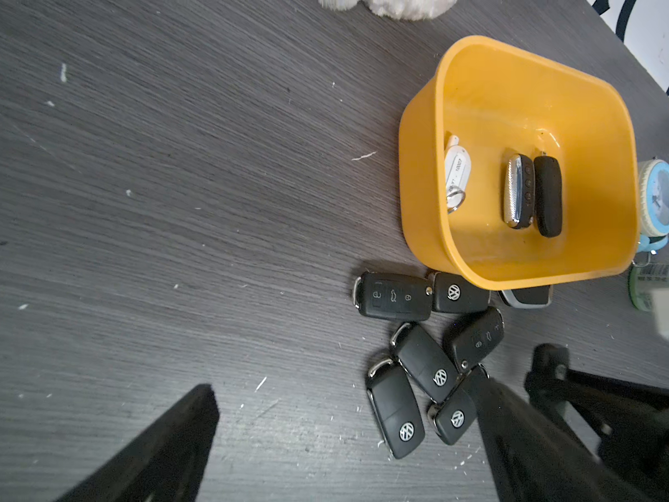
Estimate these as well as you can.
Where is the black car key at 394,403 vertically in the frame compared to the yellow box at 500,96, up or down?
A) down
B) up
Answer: A
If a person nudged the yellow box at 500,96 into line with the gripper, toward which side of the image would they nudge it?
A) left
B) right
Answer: A
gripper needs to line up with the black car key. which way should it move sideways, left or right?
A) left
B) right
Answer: B
